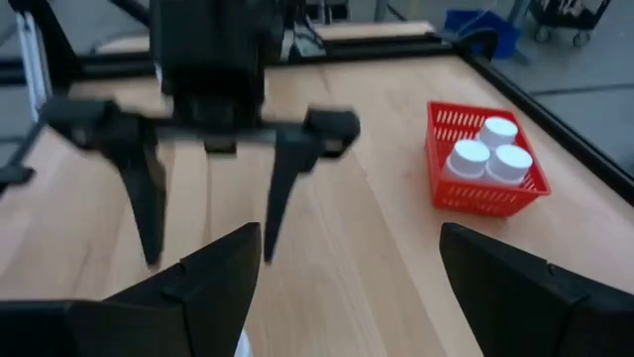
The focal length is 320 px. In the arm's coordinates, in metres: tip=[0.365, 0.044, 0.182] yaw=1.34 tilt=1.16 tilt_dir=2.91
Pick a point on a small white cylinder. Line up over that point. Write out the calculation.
Small white cylinder: at (498, 132)
Where the gripper would land: below the image
Gap right in the image ≈ 0.189 m
Gap up in the image ≈ 0.224 m
Image right, in the arm's axes = (cos(yaw), sin(yaw)) = (cos(1.34), sin(1.34)) = (0.229, 0.973)
Image up, in the arm's axes = (-sin(yaw), cos(yaw)) = (-0.973, 0.229)
Move = gap right × image right + gap up × image up = 0.189 × (0.229, 0.973) + 0.224 × (-0.973, 0.229) = (-0.175, 0.235) m
Goal = tip + move = (0.365, 0.044) + (-0.175, 0.235) = (0.190, 0.279) m
Length of the move = √((-0.175)² + 0.235²) = 0.293 m
Lined up before moving (within 0.02 m)? 0.293 ≥ 0.02, so no
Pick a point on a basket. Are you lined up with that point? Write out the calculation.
Basket: at (457, 119)
Where the gripper would land: below the image
Gap right in the image ≈ 0.176 m
Gap up in the image ≈ 0.300 m
Image right, in the arm's axes = (cos(yaw), sin(yaw)) = (cos(1.34), sin(1.34)) = (0.229, 0.973)
Image up, in the arm's axes = (-sin(yaw), cos(yaw)) = (-0.973, 0.229)
Move = gap right × image right + gap up × image up = 0.176 × (0.229, 0.973) + 0.300 × (-0.973, 0.229) = (-0.252, 0.240) m
Goal = tip + move = (0.365, 0.044) + (-0.252, 0.240) = (0.113, 0.284) m
Length of the move = √((-0.252)² + 0.240²) = 0.348 m
Lined up (within 0.02 m)? 0.348 ≥ 0.02, so no
